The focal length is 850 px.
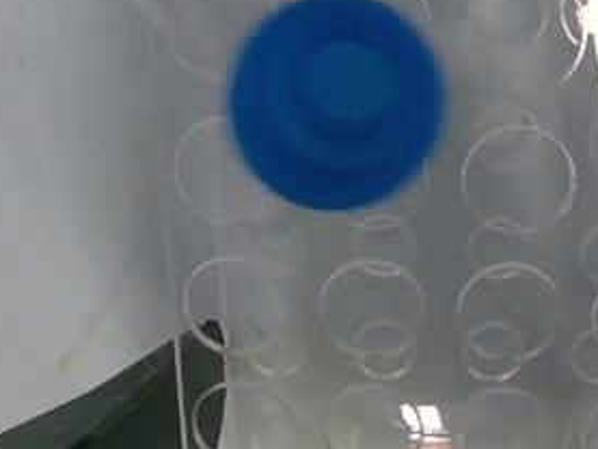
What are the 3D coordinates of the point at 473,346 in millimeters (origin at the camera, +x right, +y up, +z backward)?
(26, -18, -125)

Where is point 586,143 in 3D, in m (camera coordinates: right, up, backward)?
(0.042, 0.012, -0.119)

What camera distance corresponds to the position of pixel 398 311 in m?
0.125

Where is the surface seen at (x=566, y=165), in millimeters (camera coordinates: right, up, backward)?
(39, 9, -119)

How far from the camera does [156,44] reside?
0.142m

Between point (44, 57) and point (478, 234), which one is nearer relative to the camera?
point (478, 234)

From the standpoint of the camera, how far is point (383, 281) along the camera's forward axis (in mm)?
124

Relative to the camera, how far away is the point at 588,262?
122 millimetres

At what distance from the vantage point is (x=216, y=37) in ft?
0.418

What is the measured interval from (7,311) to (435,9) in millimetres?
95

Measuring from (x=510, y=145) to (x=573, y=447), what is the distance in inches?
1.95

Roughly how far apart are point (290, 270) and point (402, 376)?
0.023 m

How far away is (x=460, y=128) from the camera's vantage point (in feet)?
0.389

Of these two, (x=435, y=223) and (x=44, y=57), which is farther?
(x=44, y=57)

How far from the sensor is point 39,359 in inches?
6.42

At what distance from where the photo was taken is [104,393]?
115 millimetres

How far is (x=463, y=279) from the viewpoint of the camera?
122 mm

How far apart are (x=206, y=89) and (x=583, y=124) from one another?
0.057m

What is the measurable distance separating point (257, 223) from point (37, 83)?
0.047m
